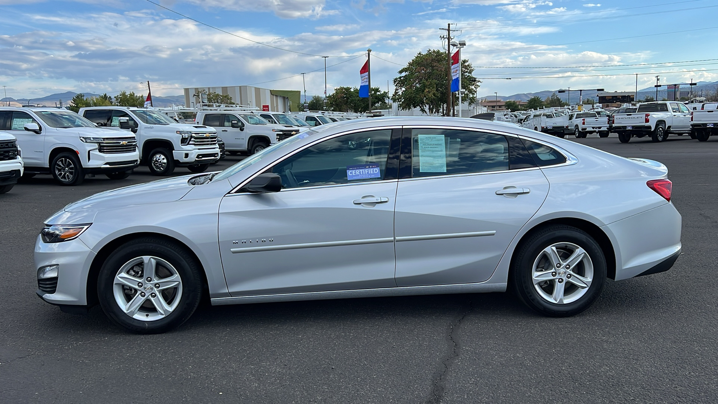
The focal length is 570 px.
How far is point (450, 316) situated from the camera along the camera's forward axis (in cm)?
461

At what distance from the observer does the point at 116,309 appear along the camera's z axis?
4242 millimetres

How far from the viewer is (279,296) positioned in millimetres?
4348

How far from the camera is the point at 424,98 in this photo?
6450cm

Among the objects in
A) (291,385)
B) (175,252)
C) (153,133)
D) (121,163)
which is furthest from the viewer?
(153,133)

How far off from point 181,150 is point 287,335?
44.7 ft

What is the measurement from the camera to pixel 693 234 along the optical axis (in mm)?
7273

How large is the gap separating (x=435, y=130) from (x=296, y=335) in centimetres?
193

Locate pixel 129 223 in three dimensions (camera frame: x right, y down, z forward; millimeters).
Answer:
(-1668, 158, 4160)

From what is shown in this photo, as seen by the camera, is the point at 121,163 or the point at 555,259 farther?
the point at 121,163

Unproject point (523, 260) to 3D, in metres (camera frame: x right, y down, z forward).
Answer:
(1.26, 0.45, 4.40)

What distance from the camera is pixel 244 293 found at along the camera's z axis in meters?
4.32

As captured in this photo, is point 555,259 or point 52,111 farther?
point 52,111

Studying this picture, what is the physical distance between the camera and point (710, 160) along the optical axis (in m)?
17.5

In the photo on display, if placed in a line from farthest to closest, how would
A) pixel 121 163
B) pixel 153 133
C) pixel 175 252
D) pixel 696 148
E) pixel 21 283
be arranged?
pixel 696 148 → pixel 153 133 → pixel 121 163 → pixel 21 283 → pixel 175 252

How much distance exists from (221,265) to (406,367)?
155 centimetres

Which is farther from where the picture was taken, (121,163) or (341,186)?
(121,163)

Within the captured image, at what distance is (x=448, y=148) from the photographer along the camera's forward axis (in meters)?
4.55

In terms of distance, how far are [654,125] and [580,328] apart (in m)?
27.9

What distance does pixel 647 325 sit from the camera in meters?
4.35

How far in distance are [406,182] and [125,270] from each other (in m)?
2.19

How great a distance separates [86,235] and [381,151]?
7.45 ft

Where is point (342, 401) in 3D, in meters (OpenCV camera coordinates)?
(-0.10, 1.14, 3.29)
